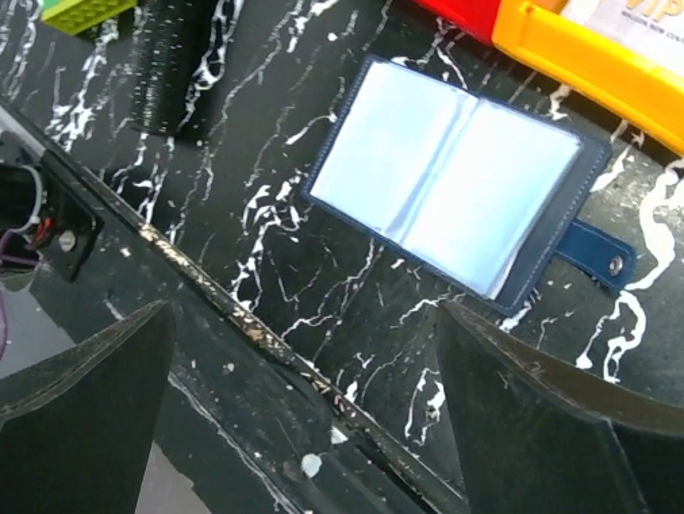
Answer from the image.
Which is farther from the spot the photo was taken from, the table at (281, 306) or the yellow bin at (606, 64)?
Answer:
the table
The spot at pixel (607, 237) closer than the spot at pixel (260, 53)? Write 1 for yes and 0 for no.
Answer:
1
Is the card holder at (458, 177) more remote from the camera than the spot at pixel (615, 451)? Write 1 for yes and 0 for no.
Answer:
1
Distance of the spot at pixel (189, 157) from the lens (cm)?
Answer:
approximately 41.8 cm
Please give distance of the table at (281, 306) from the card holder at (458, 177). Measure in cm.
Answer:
approximately 14.8 cm
